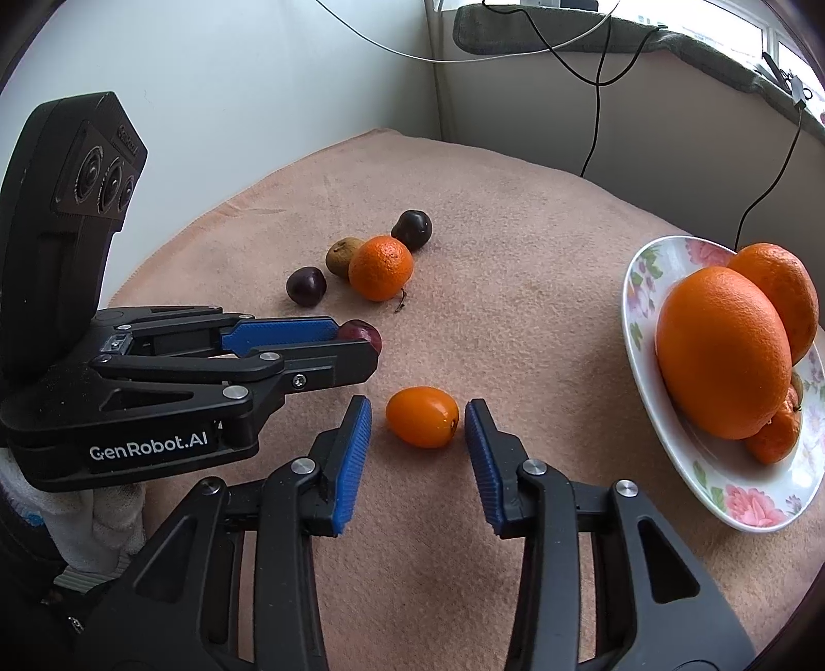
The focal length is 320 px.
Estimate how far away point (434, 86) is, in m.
0.424
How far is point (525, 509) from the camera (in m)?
0.066
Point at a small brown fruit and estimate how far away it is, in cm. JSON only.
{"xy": [339, 255], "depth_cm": 18.8}
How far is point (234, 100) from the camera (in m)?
0.233
